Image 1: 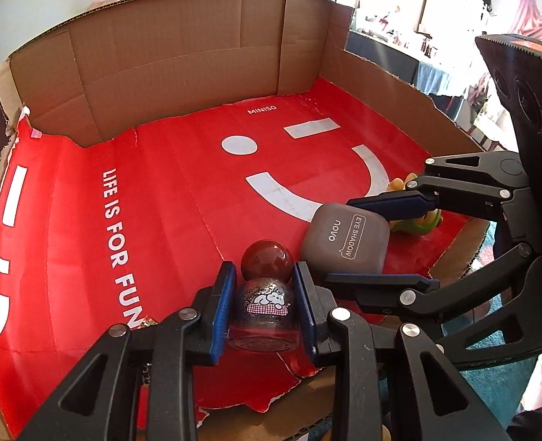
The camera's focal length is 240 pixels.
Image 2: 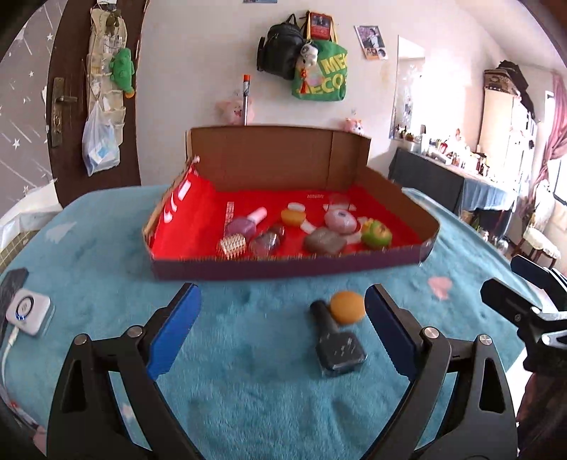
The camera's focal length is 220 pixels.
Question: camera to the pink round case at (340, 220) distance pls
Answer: Roughly 31.1 cm.

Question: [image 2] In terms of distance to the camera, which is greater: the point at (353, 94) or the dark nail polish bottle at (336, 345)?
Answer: That would be the point at (353, 94).

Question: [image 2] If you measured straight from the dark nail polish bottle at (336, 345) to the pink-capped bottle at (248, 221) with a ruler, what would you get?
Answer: Just about 19.9 cm.

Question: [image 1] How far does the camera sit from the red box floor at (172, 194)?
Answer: Roughly 15.6 cm.

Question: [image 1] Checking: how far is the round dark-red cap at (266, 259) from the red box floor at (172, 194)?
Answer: Looks like 8.9 cm.

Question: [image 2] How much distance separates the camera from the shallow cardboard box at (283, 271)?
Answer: Looks like 22.2 cm.

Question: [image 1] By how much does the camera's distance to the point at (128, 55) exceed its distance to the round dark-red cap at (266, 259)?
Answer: The gap is 3.0 cm.

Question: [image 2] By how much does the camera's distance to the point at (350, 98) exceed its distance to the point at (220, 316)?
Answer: 101.7 cm.

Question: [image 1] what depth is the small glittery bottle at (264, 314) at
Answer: 8.6 cm.

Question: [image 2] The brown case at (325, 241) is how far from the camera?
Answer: 26.9 cm from the camera.

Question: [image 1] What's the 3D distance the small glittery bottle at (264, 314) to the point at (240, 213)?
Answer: Around 8.0 cm, point to point.

